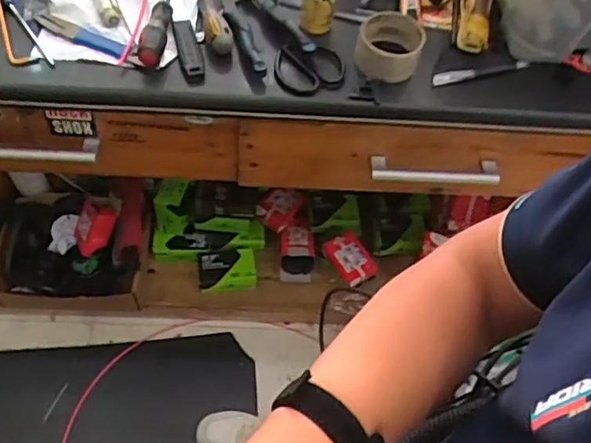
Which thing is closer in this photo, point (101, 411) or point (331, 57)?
point (331, 57)

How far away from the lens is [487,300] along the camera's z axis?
1.312 feet

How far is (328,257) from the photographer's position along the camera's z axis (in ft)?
4.635

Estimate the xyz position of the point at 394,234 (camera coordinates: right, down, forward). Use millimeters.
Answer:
(235, 31, 1433)

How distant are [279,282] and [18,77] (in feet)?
2.823

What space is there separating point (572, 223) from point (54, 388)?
4.394ft

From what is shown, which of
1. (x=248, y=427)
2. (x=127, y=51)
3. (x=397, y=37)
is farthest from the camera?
(x=248, y=427)

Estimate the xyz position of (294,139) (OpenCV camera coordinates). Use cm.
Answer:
(-0.2, -11.4, 83.4)

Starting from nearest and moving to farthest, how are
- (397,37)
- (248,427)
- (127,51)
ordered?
(127,51), (397,37), (248,427)

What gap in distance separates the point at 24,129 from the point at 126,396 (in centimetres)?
76.6

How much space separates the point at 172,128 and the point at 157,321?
0.778 m

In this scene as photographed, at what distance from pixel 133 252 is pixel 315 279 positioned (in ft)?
1.434

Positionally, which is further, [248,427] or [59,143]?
[248,427]

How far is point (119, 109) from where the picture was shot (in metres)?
0.746

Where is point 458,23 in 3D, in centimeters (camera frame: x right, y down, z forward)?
(23.3, -28.3, 85.2)

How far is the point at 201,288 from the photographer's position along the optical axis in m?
1.389

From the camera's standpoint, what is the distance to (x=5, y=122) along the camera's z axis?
785 millimetres

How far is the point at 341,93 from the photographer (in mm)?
757

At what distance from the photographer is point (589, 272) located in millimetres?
314

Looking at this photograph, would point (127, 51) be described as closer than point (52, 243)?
Yes

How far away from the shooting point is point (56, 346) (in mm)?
1439

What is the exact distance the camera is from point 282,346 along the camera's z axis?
1470mm

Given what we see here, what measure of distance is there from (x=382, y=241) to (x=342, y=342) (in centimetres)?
105.0
